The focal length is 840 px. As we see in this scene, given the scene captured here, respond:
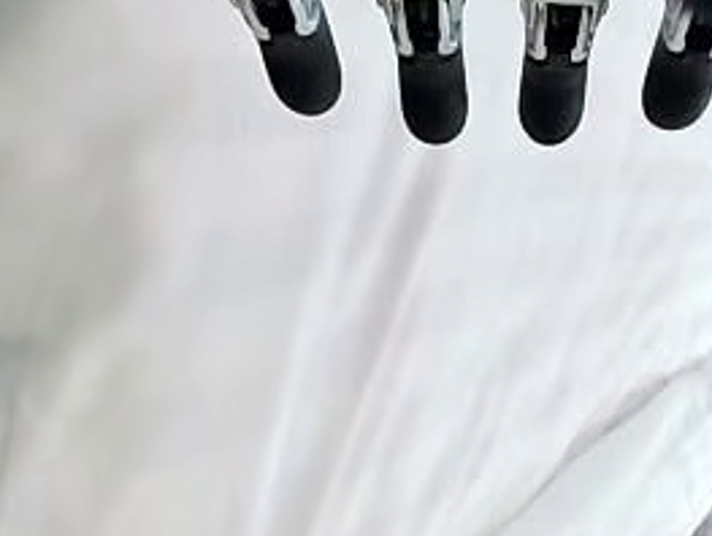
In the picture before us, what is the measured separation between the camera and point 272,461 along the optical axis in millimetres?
303

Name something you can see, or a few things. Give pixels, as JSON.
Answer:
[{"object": "duvet", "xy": [77, 429]}]

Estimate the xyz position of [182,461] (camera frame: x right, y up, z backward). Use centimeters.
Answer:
(-5.0, -5.9, -27.3)

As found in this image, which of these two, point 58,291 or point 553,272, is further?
point 553,272

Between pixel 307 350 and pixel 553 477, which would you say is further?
pixel 553 477

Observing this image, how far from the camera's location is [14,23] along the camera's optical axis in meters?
0.204

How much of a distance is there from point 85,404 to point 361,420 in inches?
4.66

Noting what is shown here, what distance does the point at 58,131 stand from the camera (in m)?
0.218

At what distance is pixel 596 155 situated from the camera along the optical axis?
439 millimetres

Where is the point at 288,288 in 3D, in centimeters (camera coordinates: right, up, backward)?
(-2.0, -0.7, -28.2)

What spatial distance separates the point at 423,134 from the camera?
186 mm

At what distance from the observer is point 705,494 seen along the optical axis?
2.435 ft

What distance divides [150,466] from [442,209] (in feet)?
0.449

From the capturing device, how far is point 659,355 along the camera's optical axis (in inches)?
22.36

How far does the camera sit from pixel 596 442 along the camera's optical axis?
0.523 m

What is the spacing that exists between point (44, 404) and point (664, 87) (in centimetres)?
17.0

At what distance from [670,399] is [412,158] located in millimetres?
387
